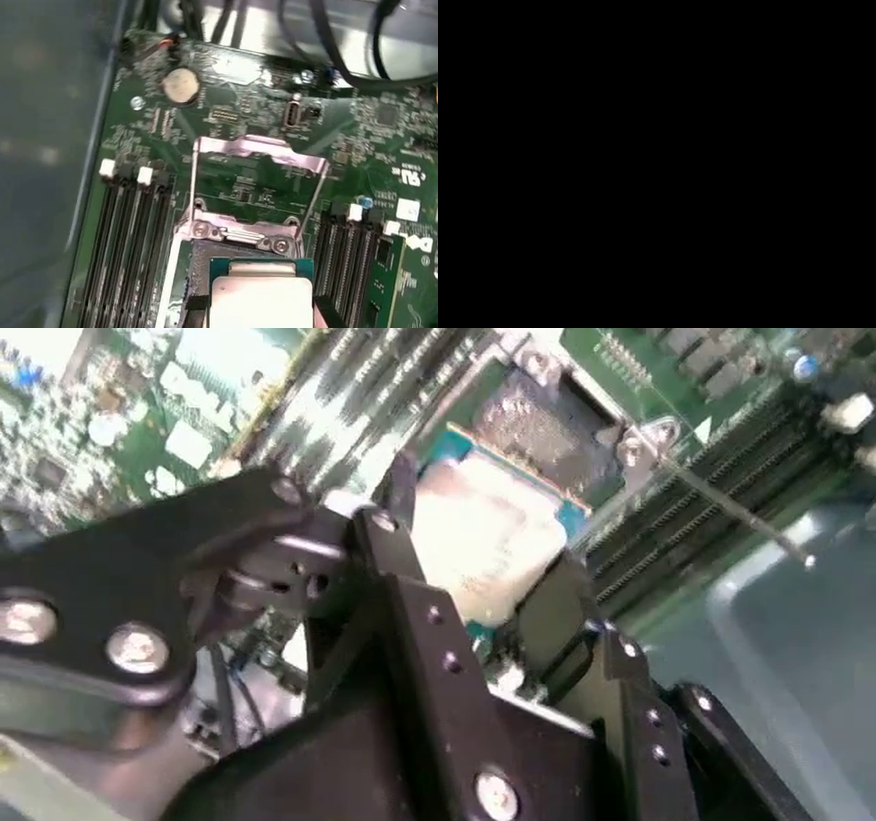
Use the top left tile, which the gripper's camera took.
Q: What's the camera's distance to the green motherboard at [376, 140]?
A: 20.6cm
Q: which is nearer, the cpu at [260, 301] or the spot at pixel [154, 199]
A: the cpu at [260, 301]
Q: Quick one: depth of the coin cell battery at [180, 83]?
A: 20.5cm
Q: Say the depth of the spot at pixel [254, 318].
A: 14.6cm
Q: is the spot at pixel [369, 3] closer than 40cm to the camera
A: yes
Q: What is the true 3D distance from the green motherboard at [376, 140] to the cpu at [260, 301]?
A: 12.0cm
